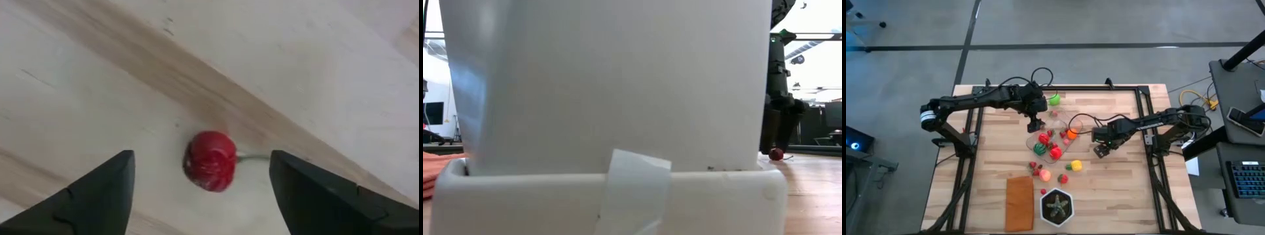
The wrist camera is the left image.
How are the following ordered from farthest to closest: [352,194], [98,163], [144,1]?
[98,163], [144,1], [352,194]

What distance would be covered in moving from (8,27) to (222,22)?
77 mm

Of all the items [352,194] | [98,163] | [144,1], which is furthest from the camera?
[98,163]

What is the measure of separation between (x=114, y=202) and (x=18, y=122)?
2.49 inches

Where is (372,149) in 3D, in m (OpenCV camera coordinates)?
(0.070, 0.014, 0.129)

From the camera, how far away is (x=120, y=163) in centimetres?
9.0

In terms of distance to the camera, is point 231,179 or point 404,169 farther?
point 404,169

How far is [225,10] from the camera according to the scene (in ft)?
0.334

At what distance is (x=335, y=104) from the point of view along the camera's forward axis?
0.392 ft

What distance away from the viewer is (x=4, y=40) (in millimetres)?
97

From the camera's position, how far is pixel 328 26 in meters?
0.108

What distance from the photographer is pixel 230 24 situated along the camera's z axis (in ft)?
0.341

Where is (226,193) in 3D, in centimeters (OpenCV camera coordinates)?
(0.7, 3.4, 13.1)

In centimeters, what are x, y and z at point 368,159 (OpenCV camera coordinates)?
(6.9, 1.8, 13.1)

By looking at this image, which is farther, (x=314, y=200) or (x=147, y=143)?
(x=147, y=143)

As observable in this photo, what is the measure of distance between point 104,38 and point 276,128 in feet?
0.250

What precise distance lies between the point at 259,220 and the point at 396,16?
100 millimetres

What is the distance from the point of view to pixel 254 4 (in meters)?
0.102

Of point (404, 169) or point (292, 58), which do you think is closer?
point (292, 58)

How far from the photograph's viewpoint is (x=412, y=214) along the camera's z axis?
0.217 ft

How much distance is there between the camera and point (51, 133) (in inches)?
4.41

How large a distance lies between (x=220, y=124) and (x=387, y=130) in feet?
0.232

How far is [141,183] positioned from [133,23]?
68 mm
